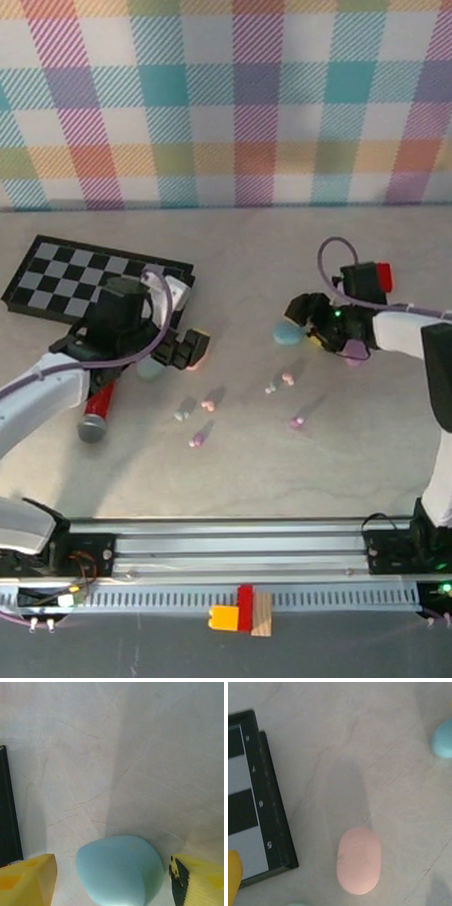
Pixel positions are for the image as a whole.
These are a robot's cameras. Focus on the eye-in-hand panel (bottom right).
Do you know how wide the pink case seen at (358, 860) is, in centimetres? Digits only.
4.1

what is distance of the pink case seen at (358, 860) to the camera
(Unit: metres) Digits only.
0.200

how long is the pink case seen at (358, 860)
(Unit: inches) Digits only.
2.3

